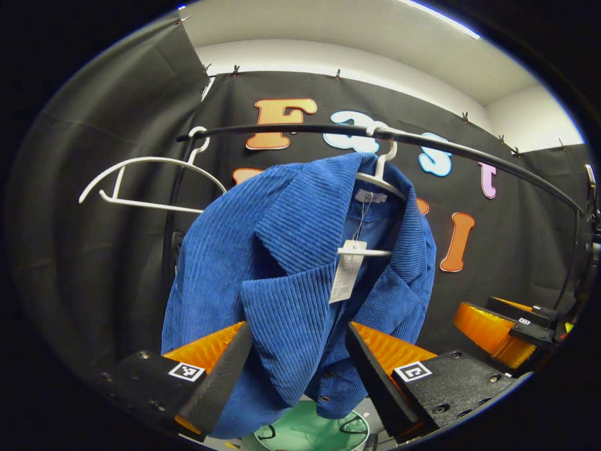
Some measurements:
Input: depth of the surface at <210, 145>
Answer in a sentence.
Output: The z-distance from the camera to the surface at <210, 145> is 711 mm.
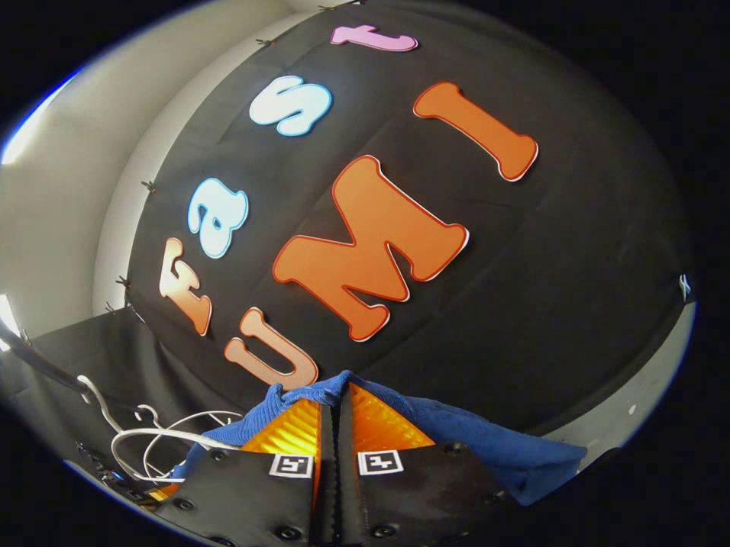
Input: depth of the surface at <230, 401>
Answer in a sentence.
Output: The z-distance from the camera to the surface at <230, 401> is 719 mm.
